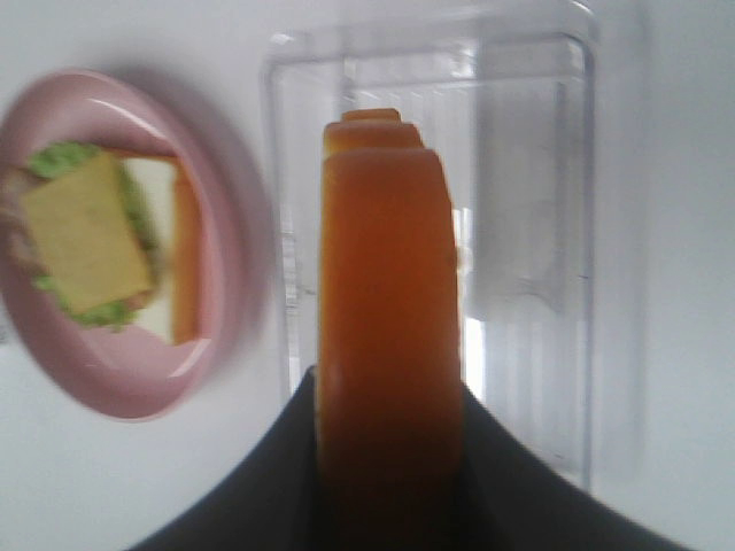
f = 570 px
From the camera, how far is the surface at column 146, row 164 (cm)? A rough figure will do.
=> Along the camera's viewing axis, the surface at column 146, row 164 is 32 cm out.
From the camera, how far is the surface at column 102, row 530 (cm)? A rough figure will do.
=> Along the camera's viewing axis, the surface at column 102, row 530 is 43 cm out.
From the camera, how far is the surface at column 270, row 206 (cm)? A rough figure will do.
=> Along the camera's viewing axis, the surface at column 270, row 206 is 32 cm out.
From the camera, how far is the surface at column 167, row 162 (cm)? A rough figure will do.
=> Along the camera's viewing axis, the surface at column 167, row 162 is 31 cm out.
From the camera, how far is the surface at column 255, row 528 (cm)? A rough figure will do.
=> Along the camera's viewing axis, the surface at column 255, row 528 is 6 cm out.
From the camera, how far is the surface at column 218, row 232 (cm)? A rough figure will do.
=> Along the camera's viewing axis, the surface at column 218, row 232 is 30 cm out.
From this vantage point, how far off is the surface at column 694, row 327 (cm)? A rough figure will do.
=> In this image, the depth of the surface at column 694, row 327 is roughly 23 cm.
